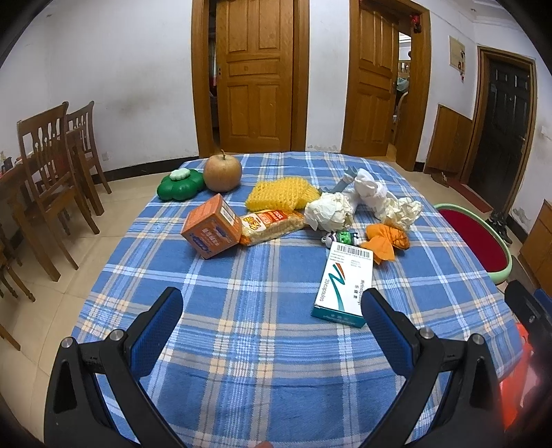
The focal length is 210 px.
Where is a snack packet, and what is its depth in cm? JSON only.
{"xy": [273, 226], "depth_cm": 25.4}
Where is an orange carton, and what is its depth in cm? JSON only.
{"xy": [211, 226], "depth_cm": 20.5}
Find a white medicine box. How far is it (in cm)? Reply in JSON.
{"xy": [345, 288], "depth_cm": 17.8}
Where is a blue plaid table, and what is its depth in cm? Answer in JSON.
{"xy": [262, 345], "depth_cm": 15.4}
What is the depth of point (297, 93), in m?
1.570
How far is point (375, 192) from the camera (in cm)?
27.0
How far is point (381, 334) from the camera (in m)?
0.079
